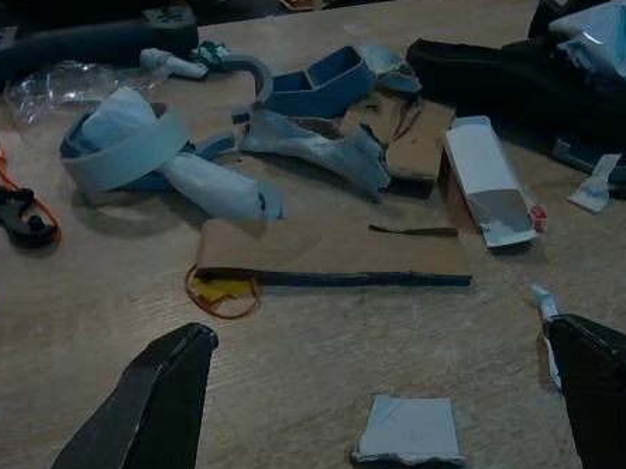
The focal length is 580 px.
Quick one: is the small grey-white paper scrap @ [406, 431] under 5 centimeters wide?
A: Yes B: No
A
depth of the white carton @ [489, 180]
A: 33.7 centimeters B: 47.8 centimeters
A
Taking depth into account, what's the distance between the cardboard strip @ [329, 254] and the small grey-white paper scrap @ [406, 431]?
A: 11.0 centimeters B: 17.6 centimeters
A
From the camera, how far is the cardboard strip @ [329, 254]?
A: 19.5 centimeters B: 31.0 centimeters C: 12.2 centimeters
B
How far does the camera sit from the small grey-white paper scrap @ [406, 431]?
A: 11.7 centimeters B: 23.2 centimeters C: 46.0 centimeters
B
